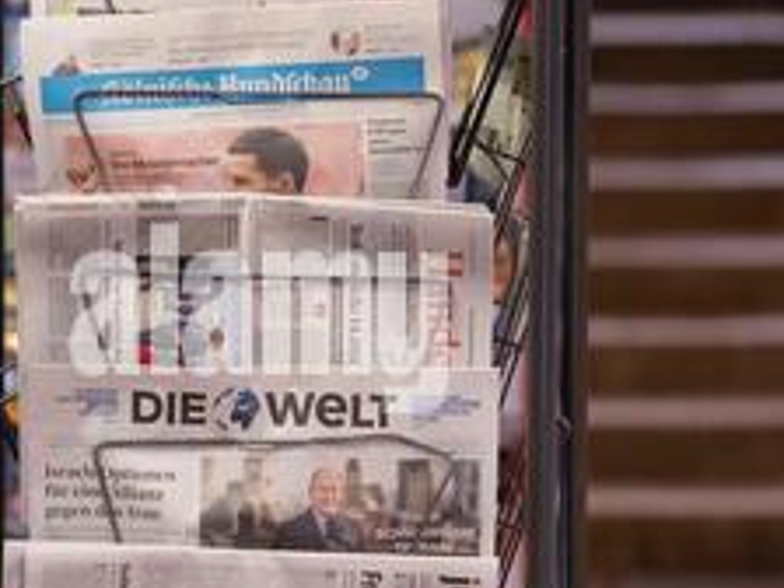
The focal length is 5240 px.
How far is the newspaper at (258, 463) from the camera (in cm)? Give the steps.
Endpoints: (20, 463), (496, 463)
Actual span ≈ 36.9 cm
Apparent span = 496 - 20 = 476 px
Distance = focal length × actual span / apparent span = 5240 × 36.9 / 476 = 406.2 cm
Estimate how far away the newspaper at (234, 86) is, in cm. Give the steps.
Endpoints: (25, 111), (448, 97)
Actual span ≈ 33.0 cm
Apparent span = √((448 - 25)² + (111 - 97)²) = 423 px
Distance = focal length × actual span / apparent span = 5240 × 33.0 / 423 = 408.8 cm
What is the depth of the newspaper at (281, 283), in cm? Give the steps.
Endpoints: (16, 283), (492, 283)
Actual span ≈ 36.9 cm
Apparent span = 492 - 16 = 476 px
Distance = focal length × actual span / apparent span = 5240 × 36.9 / 476 = 406.2 cm
